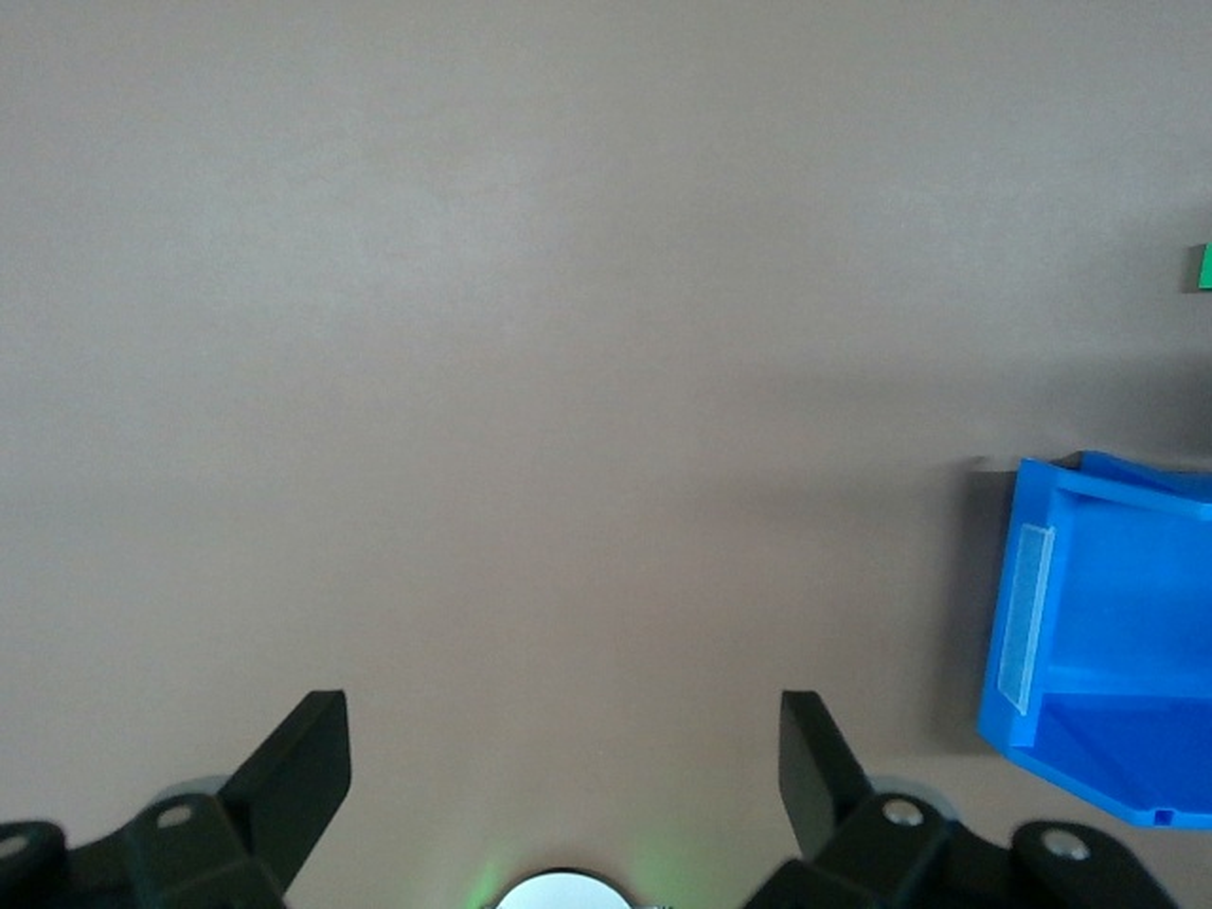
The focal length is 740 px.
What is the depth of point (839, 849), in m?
0.097
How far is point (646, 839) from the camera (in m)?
0.704
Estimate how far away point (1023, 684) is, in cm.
58.2
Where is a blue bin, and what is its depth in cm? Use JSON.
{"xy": [1095, 701], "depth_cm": 64.1}
